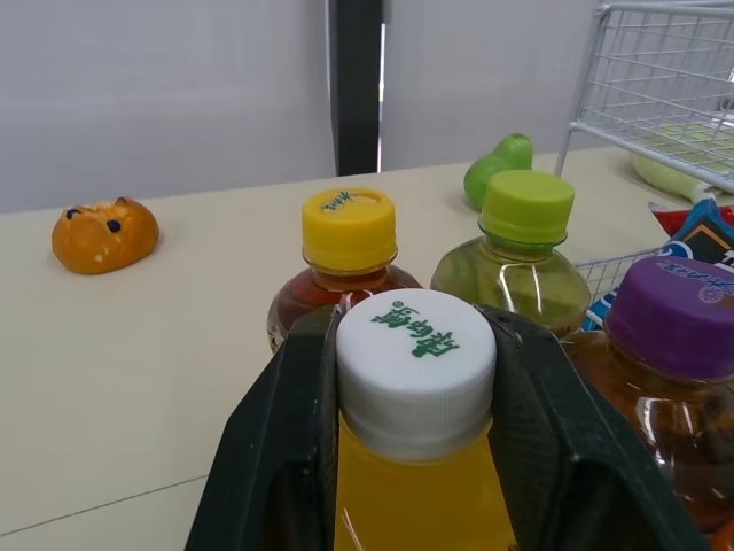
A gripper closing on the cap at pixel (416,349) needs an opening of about 2.8 centimetres.
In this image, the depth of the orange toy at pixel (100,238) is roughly 38.0 centimetres.
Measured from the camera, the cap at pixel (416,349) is 8.2 centimetres away.
